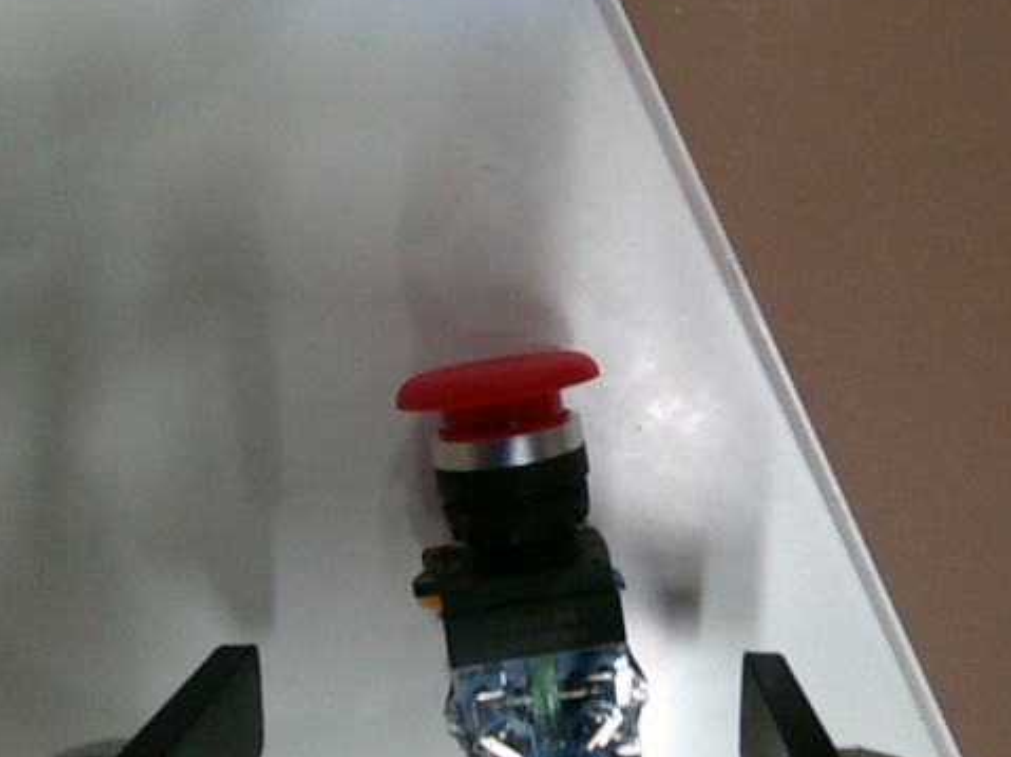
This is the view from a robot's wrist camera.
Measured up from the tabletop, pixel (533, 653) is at 31 millimeters.
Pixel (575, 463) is 27 millimeters above the tabletop.
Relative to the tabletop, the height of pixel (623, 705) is 29 millimeters.
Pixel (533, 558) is 27 millimeters above the tabletop.
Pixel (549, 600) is 31 millimeters above the tabletop.
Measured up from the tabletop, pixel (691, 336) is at 0 millimeters.
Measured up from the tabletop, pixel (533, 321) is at 0 millimeters.
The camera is 178 millimeters above the tabletop.
